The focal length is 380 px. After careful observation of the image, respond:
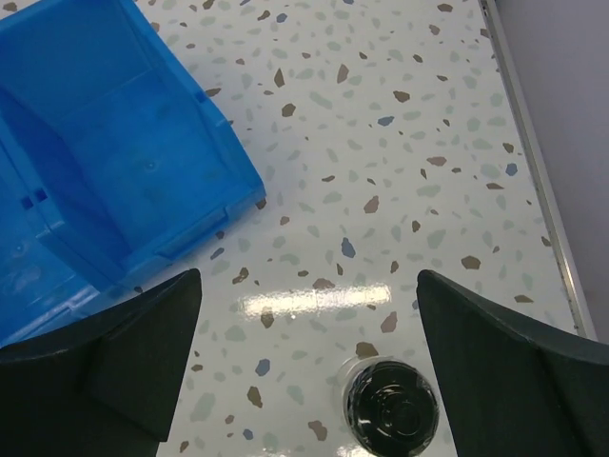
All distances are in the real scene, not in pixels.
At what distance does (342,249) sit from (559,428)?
314 millimetres

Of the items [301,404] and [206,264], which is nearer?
[301,404]

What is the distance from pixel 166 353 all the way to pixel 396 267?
285mm

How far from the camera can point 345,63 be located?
444 mm

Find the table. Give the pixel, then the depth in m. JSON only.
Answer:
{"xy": [286, 302], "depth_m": 0.360}

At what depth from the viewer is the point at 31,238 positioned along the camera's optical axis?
14.73 inches

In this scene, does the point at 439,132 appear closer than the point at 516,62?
Yes

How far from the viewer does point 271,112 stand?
1.386ft

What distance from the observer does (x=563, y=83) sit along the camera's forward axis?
1.340 feet

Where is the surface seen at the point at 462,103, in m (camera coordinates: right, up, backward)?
(0.173, 0.151, -0.428)

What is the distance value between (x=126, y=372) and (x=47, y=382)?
0.028 meters

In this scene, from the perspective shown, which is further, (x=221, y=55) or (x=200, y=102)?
(x=221, y=55)

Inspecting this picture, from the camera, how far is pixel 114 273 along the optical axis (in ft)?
0.999

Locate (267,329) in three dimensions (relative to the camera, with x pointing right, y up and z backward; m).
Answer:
(-0.042, -0.090, -0.352)

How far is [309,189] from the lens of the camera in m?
0.395

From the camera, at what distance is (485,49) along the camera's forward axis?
451mm

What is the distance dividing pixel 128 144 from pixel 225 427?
306 mm

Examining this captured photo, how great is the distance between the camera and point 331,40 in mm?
454
